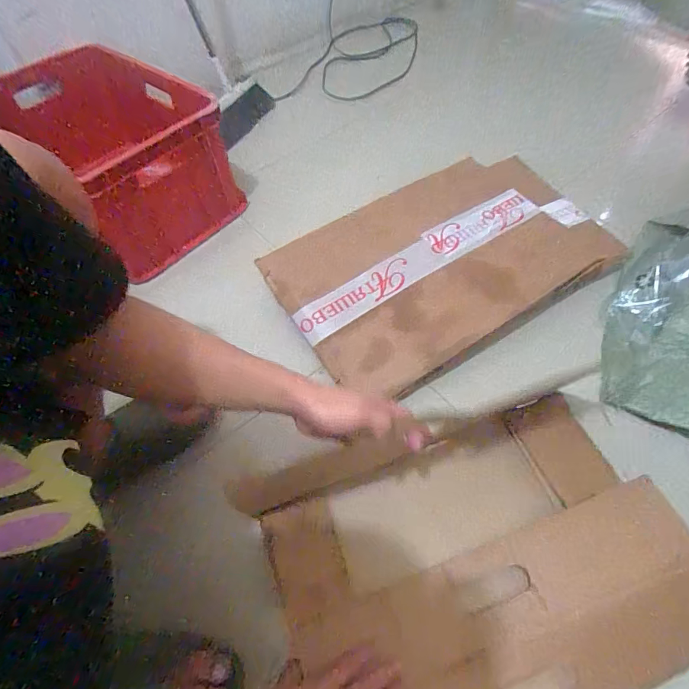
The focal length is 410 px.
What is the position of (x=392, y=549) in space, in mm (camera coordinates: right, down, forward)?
(67, 290, 583)

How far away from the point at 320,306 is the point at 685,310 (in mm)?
637

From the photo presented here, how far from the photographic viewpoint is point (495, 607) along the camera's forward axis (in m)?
0.53

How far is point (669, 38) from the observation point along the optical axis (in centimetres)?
145.1

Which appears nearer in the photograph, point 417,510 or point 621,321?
point 417,510

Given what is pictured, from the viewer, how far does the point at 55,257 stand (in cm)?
31.8

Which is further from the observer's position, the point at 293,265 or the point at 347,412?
the point at 293,265

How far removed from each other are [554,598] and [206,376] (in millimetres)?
510

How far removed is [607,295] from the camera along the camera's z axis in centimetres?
78.9

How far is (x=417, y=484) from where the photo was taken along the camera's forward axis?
61.7 centimetres

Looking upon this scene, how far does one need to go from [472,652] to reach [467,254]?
630 millimetres

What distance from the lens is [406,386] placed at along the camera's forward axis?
28.13 inches

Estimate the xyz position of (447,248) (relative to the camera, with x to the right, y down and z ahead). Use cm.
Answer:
(20.2, -18.7, 80.7)

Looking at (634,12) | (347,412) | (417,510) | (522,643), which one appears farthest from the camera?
(634,12)

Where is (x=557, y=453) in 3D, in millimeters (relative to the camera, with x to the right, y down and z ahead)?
(320, 163, 617)

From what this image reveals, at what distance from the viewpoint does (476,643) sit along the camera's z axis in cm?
51.2

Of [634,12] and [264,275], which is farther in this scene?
[634,12]

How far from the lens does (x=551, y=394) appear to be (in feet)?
2.24

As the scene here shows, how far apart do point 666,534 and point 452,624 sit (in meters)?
0.29

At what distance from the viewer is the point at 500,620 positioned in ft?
1.71

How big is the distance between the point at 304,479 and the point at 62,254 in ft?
1.41

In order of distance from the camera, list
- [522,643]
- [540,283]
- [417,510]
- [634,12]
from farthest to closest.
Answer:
[634,12]
[540,283]
[417,510]
[522,643]

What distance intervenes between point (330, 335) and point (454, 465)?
0.30m
